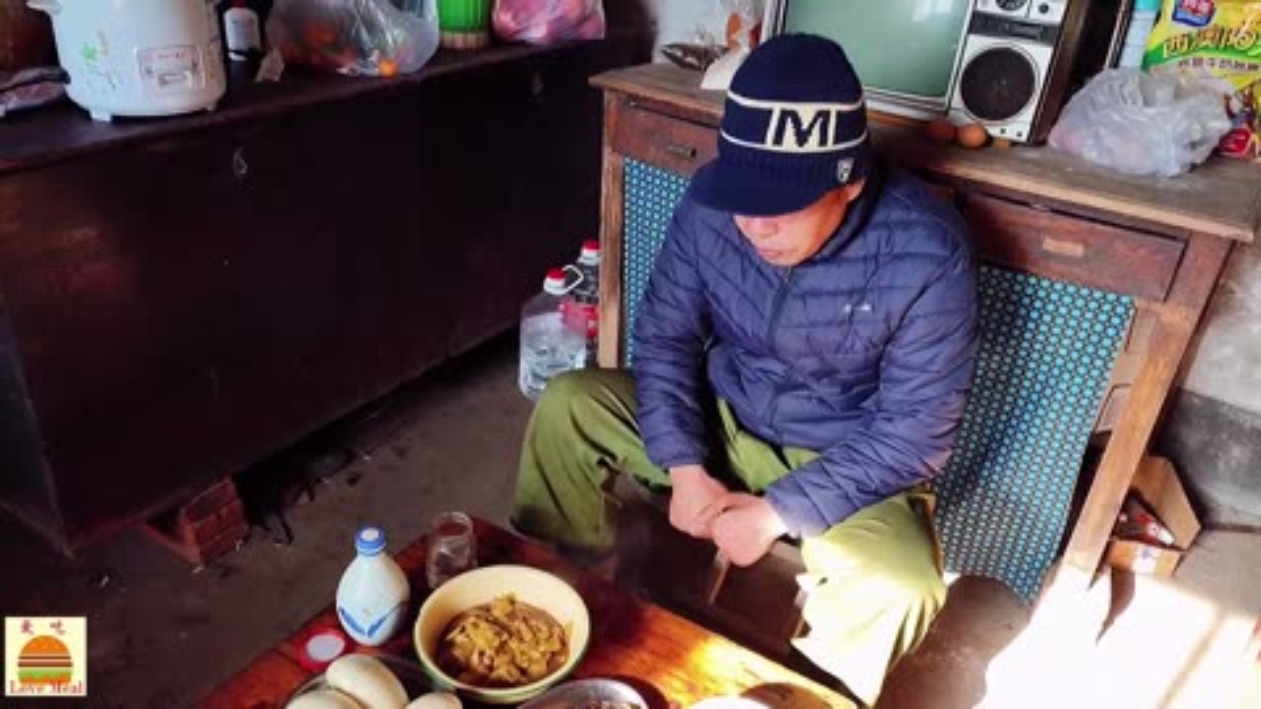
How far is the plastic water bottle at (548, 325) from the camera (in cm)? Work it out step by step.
Opposite edges: (569, 267), (530, 400)
Real size ≈ 38.9 cm
Size in pixels = √((569 − 530)² + (400 − 267)²) = 139 px
Focal length ≈ 970 px
Depth = focal length × real size ÷ size in pixels = 970 × 38.9 ÷ 139 = 271.5 cm
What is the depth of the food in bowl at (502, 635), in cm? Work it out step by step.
Opposite edges: (436, 644), (569, 644)
Real size ≈ 16.3 cm
Size in pixels = 569 − 436 = 133 px
Depth = focal length × real size ÷ size in pixels = 970 × 16.3 ÷ 133 = 118.9 cm
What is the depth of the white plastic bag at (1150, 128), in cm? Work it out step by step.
Opposite edges: (1068, 100), (1221, 139)
Real size ≈ 27.7 cm
Size in pixels = √((1221 − 1068)² + (139 − 100)²) = 158 px
Depth = focal length × real size ÷ size in pixels = 970 × 27.7 ÷ 158 = 170.1 cm
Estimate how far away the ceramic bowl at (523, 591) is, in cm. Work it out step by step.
Opposite edges: (412, 634), (590, 634)
Real size ≈ 23.0 cm
Size in pixels = 590 − 412 = 178 px
Depth = focal length × real size ÷ size in pixels = 970 × 23.0 ÷ 178 = 125.3 cm
